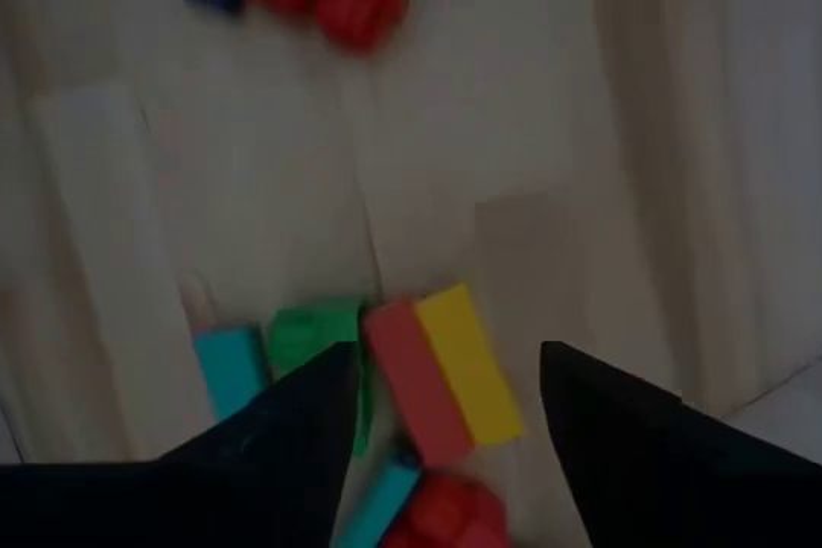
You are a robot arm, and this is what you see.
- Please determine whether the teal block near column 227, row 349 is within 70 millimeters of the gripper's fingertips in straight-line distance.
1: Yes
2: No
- 2
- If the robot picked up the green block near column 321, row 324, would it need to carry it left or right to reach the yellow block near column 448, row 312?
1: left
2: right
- 2
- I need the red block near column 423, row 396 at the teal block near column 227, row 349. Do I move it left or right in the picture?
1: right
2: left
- 2
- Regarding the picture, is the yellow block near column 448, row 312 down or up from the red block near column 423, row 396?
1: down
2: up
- 2
